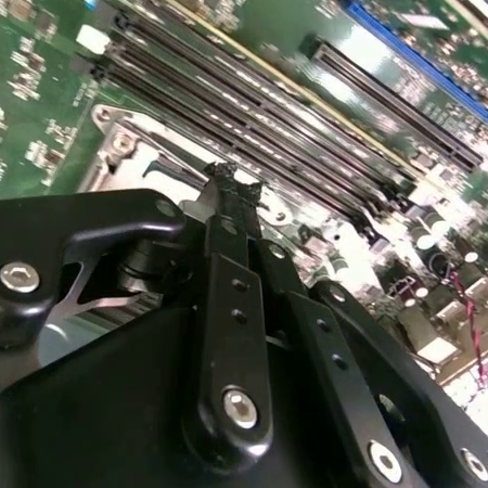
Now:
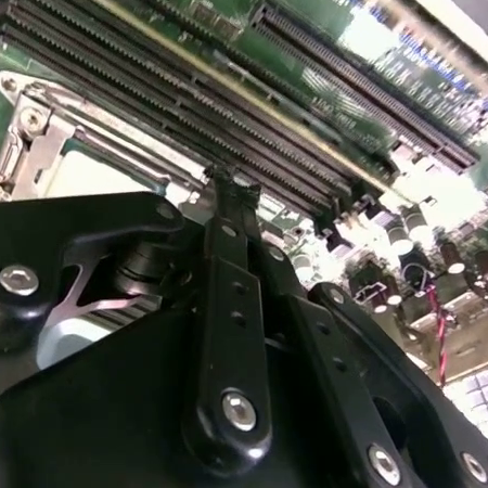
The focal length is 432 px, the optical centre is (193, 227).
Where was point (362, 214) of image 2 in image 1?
[398, 211]
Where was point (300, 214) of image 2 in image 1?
[341, 219]
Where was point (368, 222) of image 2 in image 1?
[402, 219]
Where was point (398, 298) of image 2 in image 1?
[425, 291]
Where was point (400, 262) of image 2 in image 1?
[422, 259]
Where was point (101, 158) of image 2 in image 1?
[177, 178]
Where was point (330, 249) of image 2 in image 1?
[372, 244]
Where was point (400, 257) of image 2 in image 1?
[425, 252]
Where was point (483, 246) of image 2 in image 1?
[487, 239]
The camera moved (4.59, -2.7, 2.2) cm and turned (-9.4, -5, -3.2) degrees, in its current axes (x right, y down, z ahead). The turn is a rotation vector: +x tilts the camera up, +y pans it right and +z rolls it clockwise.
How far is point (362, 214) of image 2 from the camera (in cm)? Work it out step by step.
Same point in image 1: (398, 211)
Lens distortion: small
Without the rotation = (398, 211) rotated by (9.4, 5, 3.2) degrees = (453, 150)
Shift in x = 453 - 362 = 91 px
Pixels from centre = 453 - 193 = 260 px
Depth = (focal length * move right - pixels from centre * move ahead) / shift = (432 * 4.59 - 260 * 2.2) / 91 = (1982.88 - 572) / 91 = 1410.88 / 91 = 15.5 cm
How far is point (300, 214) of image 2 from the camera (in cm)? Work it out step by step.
Same point in image 1: (341, 219)
Lens distortion: small
Without the rotation = (341, 219) rotated by (9.4, 5, 3.2) degrees = (390, 156)
Shift in x = 390 - 300 = 90 px
Pixels from centre = 390 - 193 = 197 px
Depth = (focal length * move right - pixels from centre * move ahead) / shift = (432 * 4.59 - 197 * 2.2) / 90 = (1982.88 - 433.4) / 90 = 1549.48 / 90 = 17.2 cm
